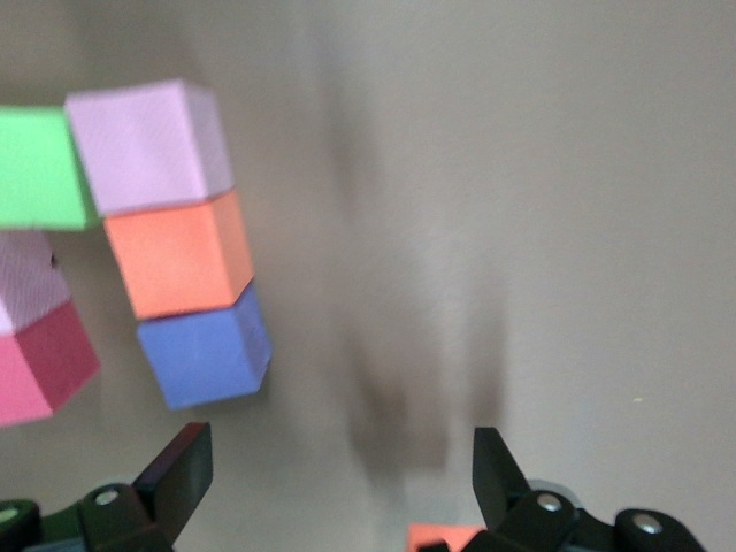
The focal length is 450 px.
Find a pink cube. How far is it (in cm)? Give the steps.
Location: (41, 366)
Edges: (20, 332), (58, 408)
Apparent size = √((58 − 20)² + (408 − 332)²) = 85 px
Physical size ≈ 5.4 cm
Distance = focal length × physical size ÷ apparent size = 450 × 5.4 ÷ 85 = 28.6 cm
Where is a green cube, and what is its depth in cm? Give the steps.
Location: (40, 167)
Edges: (50, 107), (50, 229)
Apparent size = 229 − 107 = 122 px
Physical size ≈ 6.3 cm
Distance = focal length × physical size ÷ apparent size = 450 × 6.3 ÷ 122 = 23.2 cm
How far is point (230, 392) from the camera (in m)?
0.28
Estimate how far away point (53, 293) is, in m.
0.30
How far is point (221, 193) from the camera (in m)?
0.27
